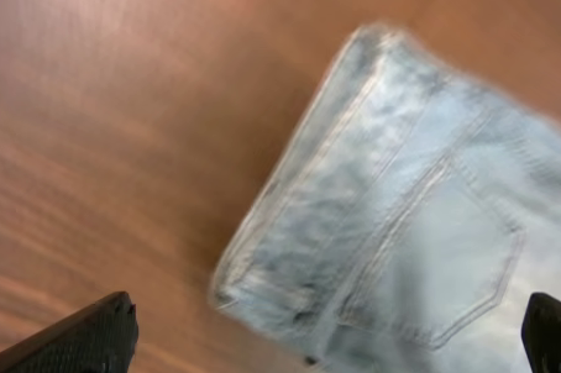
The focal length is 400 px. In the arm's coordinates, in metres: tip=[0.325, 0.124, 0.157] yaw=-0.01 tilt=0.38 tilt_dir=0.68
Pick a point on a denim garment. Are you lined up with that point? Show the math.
Denim garment: pixel (438, 209)
Where the gripper would land: (253, 168)
Gap right in the picture ~ 0.123 m
Gap up in the picture ~ -0.031 m
Picture right, in the arm's axes = (cos(yaw), sin(yaw)) = (cos(-0.01), sin(-0.01)) = (1.000, -0.010)
Picture up, in the arm's axes = (-sin(yaw), cos(yaw)) = (0.010, 1.000)
Move = gap right * picture right + gap up * picture up = 0.123 * (1.000, -0.010) + (-0.031) * (0.010, 1.000) = (0.123, -0.032) m
Target = tip + move = (0.325, 0.124) + (0.123, -0.032) = (0.448, 0.092) m
Length of the move = sqrt(0.123**2 + (-0.032)**2) = 0.127 m
Lined up (within 0.02 m)? 0.127 >= 0.02, so no
